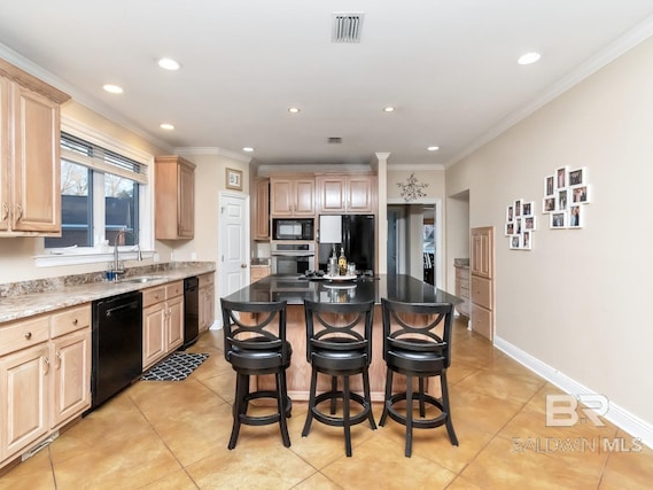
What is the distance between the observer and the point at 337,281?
3257mm

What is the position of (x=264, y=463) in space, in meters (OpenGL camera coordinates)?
(-0.37, -1.30, -1.93)

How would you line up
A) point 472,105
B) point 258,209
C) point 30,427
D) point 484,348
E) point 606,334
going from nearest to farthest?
point 30,427
point 606,334
point 472,105
point 484,348
point 258,209

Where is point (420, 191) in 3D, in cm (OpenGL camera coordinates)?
(171, 98, -594)

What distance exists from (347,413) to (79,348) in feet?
6.39

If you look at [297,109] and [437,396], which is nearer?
[437,396]

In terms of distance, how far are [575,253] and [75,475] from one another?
152 inches

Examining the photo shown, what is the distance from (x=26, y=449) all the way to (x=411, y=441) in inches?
91.4

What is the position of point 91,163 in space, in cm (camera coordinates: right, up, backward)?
(-238, 82, -327)

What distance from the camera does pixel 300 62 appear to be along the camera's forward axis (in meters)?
2.55

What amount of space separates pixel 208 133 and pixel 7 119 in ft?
7.59

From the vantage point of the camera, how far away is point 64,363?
7.21 ft

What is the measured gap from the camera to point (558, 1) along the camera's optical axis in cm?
193

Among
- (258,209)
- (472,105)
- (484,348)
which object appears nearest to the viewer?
(472,105)

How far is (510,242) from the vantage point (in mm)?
3738

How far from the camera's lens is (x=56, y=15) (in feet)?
6.62

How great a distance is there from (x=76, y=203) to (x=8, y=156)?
1.18m

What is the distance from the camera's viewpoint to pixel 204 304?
15.1 feet

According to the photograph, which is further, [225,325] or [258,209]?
[258,209]

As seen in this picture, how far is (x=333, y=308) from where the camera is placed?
2030 millimetres

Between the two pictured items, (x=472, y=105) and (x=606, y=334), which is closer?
(x=606, y=334)

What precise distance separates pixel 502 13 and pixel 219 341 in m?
4.32

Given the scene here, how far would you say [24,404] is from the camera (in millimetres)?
1903
